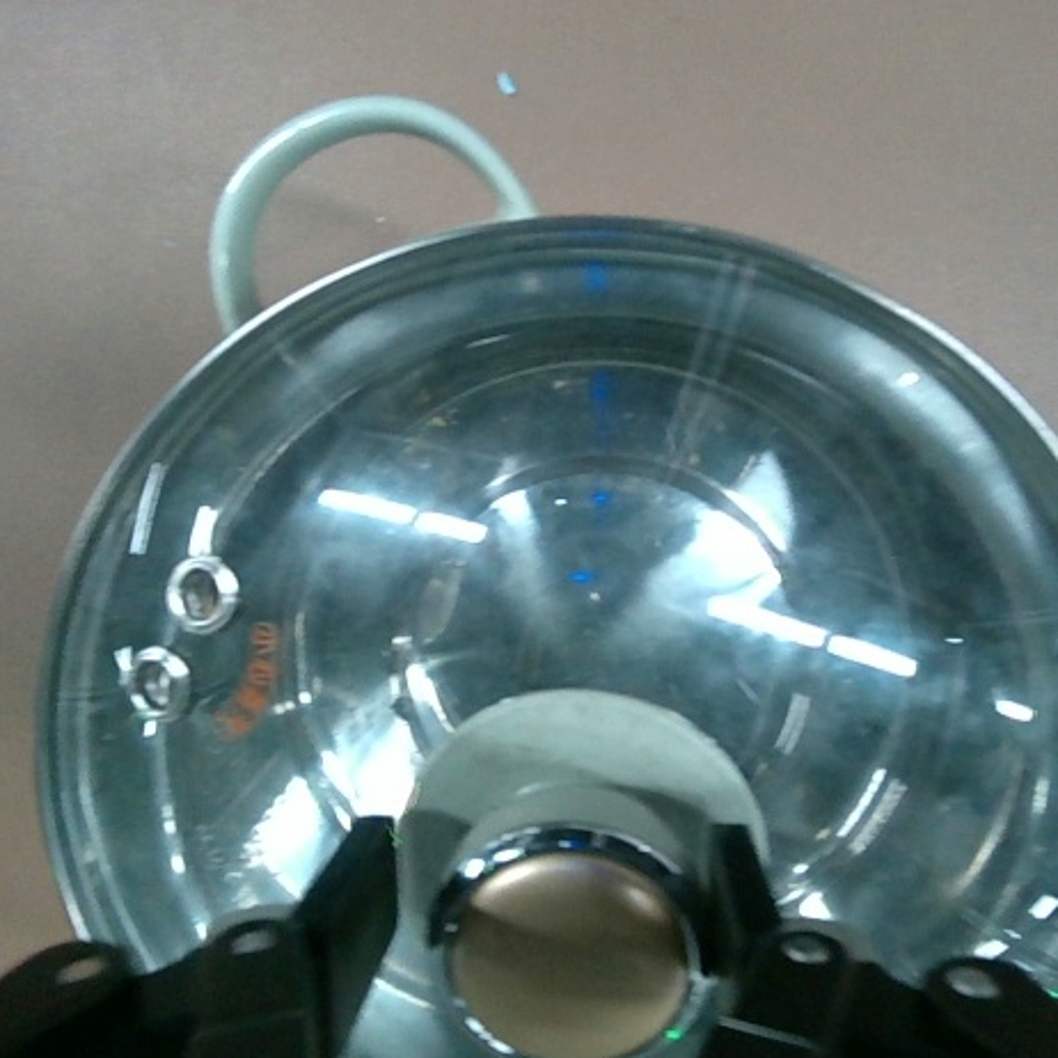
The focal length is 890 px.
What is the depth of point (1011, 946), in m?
0.198
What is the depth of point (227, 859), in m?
0.210
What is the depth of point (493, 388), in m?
0.198
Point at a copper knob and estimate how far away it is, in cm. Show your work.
Position in the image: (566, 953)
Opposite edges: (452, 972), (688, 943)
Apparent size = √((688 − 452)² + (972 − 943)²) = 238 px
True size ≈ 3.7 cm
Depth = focal length × true size ÷ apparent size = 890 × 3.7 ÷ 238 = 13.8 cm
